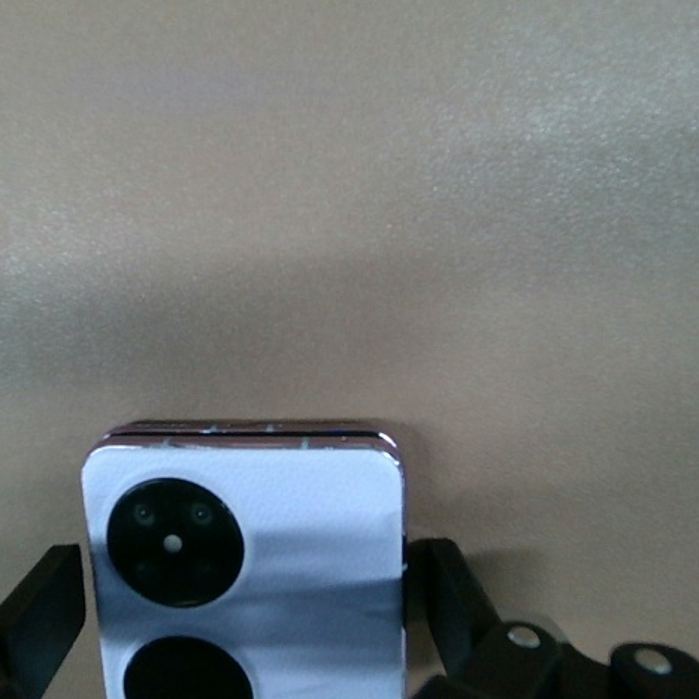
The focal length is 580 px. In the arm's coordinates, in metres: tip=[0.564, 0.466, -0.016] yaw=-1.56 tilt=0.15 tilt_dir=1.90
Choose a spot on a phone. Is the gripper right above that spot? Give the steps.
Phone: at (245, 566)
Where the gripper would land: (253, 553)
Error right in the picture ≈ 0.005 m
Error up in the picture ≈ 0.016 m (measured parallel to the ground, though from here the point appears below the landing spot)
Picture right, in the arm's axes = (cos(yaw), sin(yaw)) = (cos(-1.56), sin(-1.56)) = (0.011, -1.000)
Picture up, in the arm's axes = (-sin(yaw), cos(yaw)) = (1.000, 0.011)
Move = error right × picture right + error up × picture up = 0.005 × (0.011, -1.000) + 0.016 × (1.000, 0.011) = (0.016, -0.005) m
Target = tip + move = (0.564, 0.466) + (0.016, -0.005) = (0.580, 0.461) m
Distance to move = √(0.016² + (-0.005)²) = 0.017 m
Lined up (within 0.02 m)? 0.017 < 0.02, so yes
